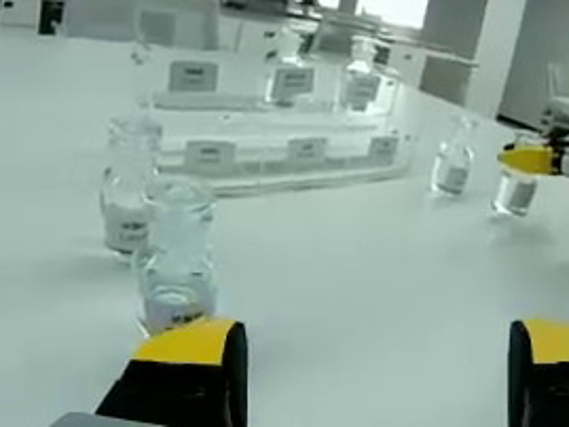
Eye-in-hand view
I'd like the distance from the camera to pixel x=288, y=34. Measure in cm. 46.9
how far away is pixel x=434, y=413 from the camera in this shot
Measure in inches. 8.6
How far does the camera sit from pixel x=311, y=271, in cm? 33.3
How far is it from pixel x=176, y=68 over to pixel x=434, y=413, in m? 0.353
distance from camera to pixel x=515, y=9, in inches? 150.6
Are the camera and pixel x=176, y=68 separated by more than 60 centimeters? No
